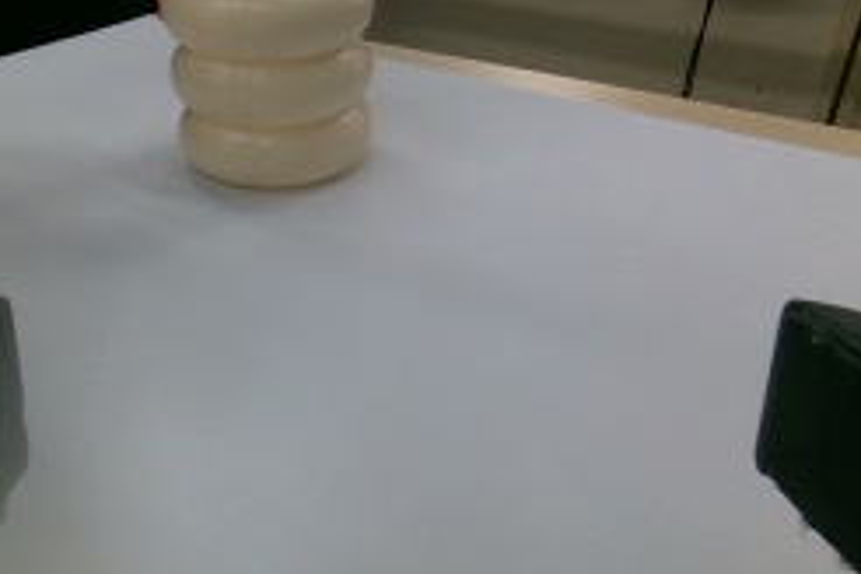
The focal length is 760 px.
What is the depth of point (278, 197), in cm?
37.7
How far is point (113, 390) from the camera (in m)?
0.259
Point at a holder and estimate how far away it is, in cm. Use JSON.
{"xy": [267, 68], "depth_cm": 34.8}
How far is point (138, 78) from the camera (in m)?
0.553
